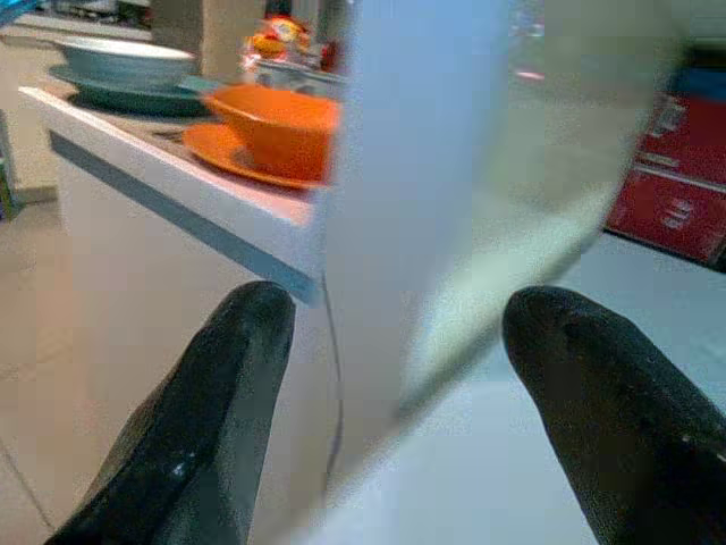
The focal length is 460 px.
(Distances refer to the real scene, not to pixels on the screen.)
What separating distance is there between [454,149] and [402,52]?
0.052m

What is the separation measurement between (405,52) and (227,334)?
0.598 ft

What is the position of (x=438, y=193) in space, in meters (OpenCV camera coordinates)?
(0.037, -0.037, 0.221)

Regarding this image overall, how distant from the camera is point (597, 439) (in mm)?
71

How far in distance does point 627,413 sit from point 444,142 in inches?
6.57

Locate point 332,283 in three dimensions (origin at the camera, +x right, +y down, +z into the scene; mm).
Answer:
(-20, 9, 302)

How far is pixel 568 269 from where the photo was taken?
1.566 ft

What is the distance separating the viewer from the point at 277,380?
0.098 m

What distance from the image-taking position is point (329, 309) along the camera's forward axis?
31.3 centimetres

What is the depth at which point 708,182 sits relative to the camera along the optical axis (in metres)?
0.595

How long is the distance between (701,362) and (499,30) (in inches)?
12.82

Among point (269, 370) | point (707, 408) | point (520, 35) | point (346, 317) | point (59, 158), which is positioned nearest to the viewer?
point (707, 408)

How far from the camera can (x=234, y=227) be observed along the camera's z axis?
0.393 m

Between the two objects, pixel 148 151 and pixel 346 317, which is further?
pixel 148 151

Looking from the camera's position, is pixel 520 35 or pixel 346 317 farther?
pixel 346 317

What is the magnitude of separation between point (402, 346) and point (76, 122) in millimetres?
514

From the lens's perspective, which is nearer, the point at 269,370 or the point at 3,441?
the point at 269,370

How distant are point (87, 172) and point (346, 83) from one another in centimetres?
48.6

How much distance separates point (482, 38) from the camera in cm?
18.8

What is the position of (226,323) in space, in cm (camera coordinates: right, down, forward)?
(-2.3, 0.9, 7.6)

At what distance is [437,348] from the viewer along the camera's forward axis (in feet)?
0.941

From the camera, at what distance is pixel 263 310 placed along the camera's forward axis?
8.2 cm

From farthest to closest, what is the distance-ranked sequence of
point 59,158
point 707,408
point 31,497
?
point 31,497
point 59,158
point 707,408
